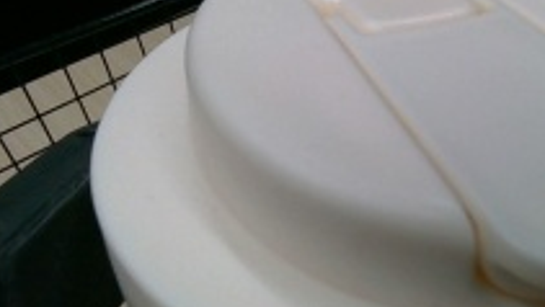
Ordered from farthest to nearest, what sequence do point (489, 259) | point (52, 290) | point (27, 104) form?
point (27, 104), point (52, 290), point (489, 259)

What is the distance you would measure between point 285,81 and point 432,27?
22 millimetres

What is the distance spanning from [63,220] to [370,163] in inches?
1.58

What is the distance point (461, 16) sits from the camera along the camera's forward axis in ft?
0.240

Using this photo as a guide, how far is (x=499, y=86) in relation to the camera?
6.4 centimetres

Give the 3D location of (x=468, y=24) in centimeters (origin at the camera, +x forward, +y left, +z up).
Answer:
(7.2, -2.6, 1.7)

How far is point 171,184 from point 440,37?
38 mm

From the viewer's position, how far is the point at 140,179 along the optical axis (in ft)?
0.230

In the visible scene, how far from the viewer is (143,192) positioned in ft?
0.226

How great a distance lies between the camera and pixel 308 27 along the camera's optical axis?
7.3 centimetres

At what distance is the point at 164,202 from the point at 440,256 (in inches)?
1.26

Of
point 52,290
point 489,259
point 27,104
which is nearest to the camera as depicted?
point 489,259

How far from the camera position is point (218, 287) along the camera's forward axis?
0.194 ft

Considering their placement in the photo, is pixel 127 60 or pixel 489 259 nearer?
pixel 489 259

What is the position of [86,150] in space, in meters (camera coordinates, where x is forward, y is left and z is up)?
(0.083, 0.026, 0.001)

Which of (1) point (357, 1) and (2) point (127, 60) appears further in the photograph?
(2) point (127, 60)

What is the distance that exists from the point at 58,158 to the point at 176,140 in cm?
1.9

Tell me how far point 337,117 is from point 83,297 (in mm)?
43

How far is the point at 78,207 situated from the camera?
0.077 m

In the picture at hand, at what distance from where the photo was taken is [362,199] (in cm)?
5.4

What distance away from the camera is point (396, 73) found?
0.066 meters

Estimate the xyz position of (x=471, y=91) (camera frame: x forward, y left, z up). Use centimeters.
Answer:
(6.3, -2.3, 0.7)
